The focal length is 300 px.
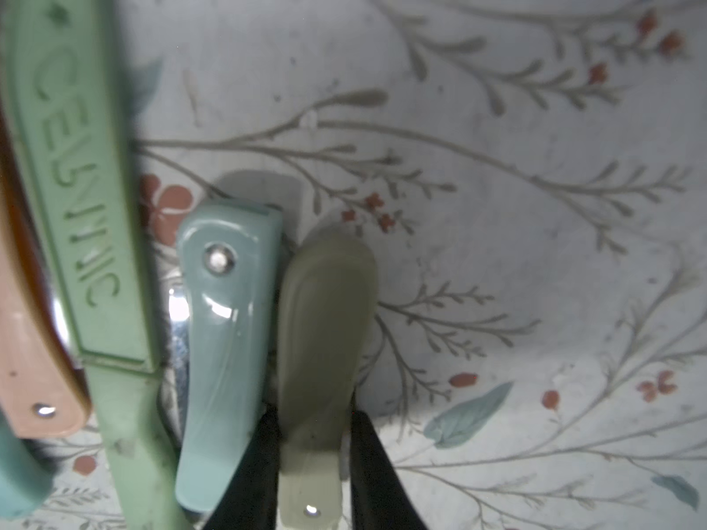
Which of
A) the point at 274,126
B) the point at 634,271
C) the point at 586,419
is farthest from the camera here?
the point at 586,419

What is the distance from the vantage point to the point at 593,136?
71 millimetres

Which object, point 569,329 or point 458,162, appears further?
point 569,329

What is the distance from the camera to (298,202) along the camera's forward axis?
0.066 m

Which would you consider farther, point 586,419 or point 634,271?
point 586,419

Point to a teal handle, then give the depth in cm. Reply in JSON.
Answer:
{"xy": [229, 345], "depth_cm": 6.9}

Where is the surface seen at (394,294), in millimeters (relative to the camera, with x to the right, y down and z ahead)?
(10, 7, 79)

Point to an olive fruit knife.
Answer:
[323, 345]

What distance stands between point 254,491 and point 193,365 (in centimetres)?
3.1

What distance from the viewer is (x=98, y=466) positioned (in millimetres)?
90

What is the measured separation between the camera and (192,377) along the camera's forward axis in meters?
0.073

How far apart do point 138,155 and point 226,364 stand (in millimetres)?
48

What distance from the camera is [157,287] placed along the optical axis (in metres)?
0.069

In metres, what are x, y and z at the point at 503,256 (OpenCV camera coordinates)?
(0.037, -0.002, 0.079)

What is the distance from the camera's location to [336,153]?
63 mm

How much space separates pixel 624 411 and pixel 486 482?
1.99 inches

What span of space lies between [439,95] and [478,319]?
54 mm

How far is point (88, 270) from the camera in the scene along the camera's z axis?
6.1 cm

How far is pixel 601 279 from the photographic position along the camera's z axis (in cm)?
8.6
